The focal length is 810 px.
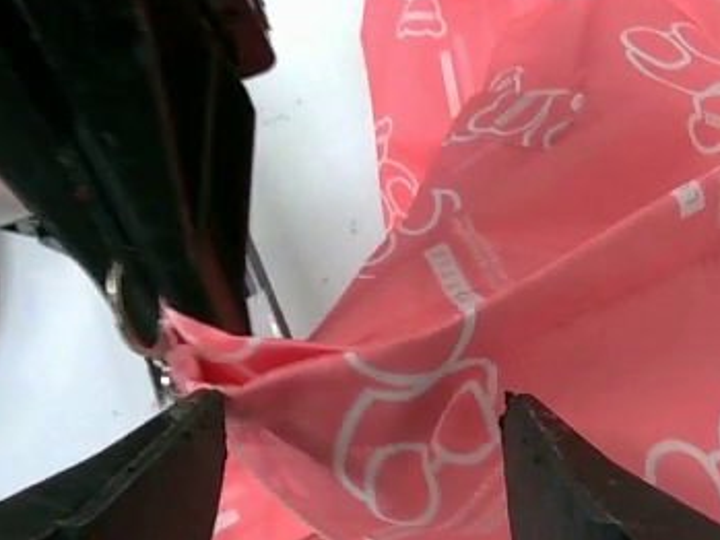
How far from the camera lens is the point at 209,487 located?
5.30 inches

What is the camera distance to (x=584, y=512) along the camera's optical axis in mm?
86

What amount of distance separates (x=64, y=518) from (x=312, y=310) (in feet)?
1.522

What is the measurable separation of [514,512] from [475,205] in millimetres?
92

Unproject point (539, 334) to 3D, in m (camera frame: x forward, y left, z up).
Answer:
(0.174, -0.039, -0.014)

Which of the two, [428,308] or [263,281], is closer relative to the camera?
[428,308]

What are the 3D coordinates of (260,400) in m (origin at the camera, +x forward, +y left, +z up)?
(0.162, 0.020, -0.026)

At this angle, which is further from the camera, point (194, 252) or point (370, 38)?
point (370, 38)

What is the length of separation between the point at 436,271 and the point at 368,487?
5.2cm

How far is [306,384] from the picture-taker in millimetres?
160

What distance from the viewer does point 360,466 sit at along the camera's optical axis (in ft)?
0.561

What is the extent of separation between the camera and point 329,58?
0.581 meters

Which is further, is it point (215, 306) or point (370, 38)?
point (370, 38)

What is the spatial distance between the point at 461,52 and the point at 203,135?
0.306 metres

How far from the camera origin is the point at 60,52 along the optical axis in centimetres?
14.2

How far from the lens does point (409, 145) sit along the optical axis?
1.533ft

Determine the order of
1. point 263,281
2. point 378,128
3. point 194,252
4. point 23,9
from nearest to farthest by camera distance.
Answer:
point 23,9
point 194,252
point 378,128
point 263,281

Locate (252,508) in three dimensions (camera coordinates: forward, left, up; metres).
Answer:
(0.370, 0.049, -0.110)

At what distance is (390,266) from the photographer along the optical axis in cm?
19.2

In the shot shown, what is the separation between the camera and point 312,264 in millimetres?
557

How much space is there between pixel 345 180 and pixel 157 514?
45.1cm

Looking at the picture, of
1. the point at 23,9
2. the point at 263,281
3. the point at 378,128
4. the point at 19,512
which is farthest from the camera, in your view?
the point at 263,281

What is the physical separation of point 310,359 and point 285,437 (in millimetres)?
17
